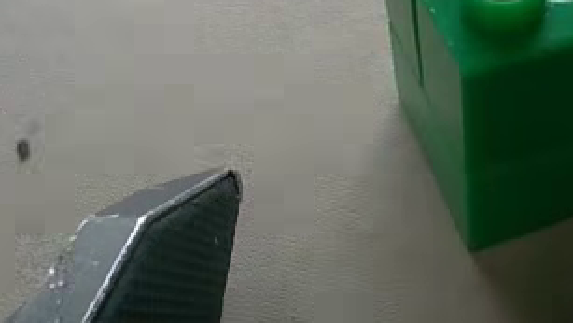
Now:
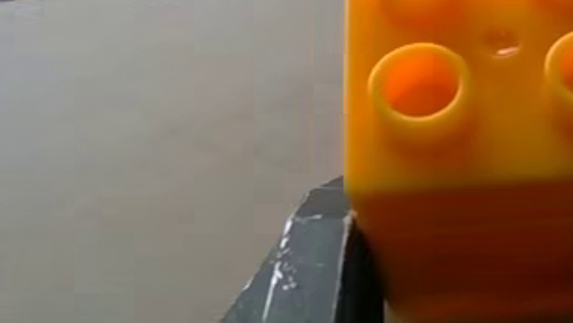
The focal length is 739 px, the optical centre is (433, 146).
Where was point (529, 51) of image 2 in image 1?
moved
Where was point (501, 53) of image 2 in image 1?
moved
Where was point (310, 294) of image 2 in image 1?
on the gripper
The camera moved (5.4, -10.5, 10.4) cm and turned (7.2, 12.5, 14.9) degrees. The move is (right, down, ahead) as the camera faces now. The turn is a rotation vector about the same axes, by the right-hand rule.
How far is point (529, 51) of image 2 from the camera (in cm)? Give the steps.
Match in image 1: it moved, so can't triangulate
Estimated depth ≈ 7.7 cm
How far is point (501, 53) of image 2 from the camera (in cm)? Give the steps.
Match in image 1: it moved, so can't triangulate
Estimated depth ≈ 7.7 cm
